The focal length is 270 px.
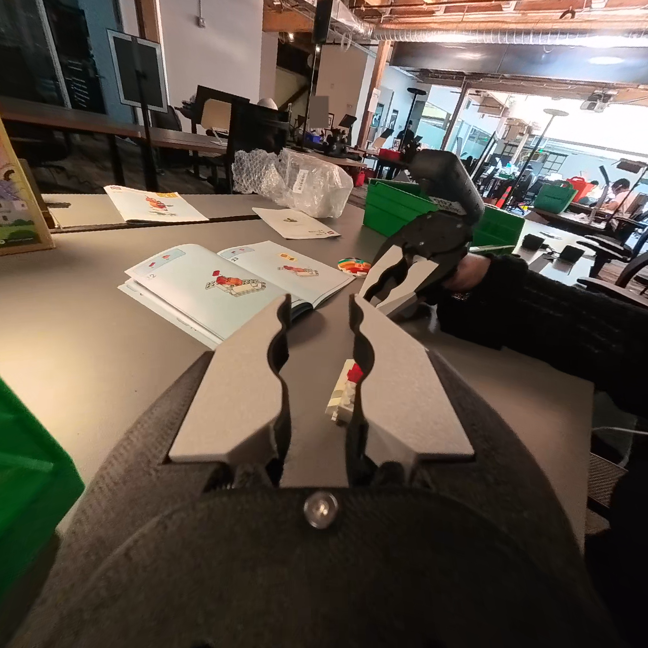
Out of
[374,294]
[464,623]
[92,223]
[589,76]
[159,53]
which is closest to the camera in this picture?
[464,623]

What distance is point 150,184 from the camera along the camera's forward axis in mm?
2034

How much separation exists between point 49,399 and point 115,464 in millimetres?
178

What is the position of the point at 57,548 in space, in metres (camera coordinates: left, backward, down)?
(0.121, -0.124, 0.102)

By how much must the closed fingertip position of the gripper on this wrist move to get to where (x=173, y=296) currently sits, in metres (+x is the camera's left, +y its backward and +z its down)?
(0.150, -0.118, -0.012)

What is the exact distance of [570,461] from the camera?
219mm

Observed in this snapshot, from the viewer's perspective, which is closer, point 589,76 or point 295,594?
point 295,594

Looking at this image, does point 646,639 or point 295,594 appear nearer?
point 295,594

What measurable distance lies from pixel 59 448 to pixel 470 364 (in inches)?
12.91

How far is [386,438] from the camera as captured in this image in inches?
2.65

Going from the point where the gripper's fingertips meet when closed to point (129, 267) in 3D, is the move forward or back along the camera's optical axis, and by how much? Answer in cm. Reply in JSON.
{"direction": "forward", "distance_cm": 16.8}

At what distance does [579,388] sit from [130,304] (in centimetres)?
48.5

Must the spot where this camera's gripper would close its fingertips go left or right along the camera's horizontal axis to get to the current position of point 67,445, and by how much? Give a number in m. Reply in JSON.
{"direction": "left", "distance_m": 0.150}

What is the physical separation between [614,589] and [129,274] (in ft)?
1.445

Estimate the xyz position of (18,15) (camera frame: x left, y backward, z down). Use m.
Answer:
(4.033, -3.588, -4.073)

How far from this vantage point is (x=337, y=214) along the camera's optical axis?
64.1 centimetres

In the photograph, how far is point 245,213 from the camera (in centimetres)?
56.9

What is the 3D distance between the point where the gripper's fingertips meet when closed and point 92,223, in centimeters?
43.2

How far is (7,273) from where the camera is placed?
10.60 inches

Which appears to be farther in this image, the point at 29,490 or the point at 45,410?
the point at 45,410

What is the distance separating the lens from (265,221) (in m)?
0.553

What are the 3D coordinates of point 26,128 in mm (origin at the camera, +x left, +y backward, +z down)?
(2030, -1855, -1335)

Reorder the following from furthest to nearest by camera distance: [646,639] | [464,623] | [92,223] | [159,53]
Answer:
[159,53], [92,223], [646,639], [464,623]

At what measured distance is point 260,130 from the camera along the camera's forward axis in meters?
1.873

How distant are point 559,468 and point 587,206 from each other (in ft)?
16.622

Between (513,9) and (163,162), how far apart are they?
226.37 inches

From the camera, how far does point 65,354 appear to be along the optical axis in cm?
20.7
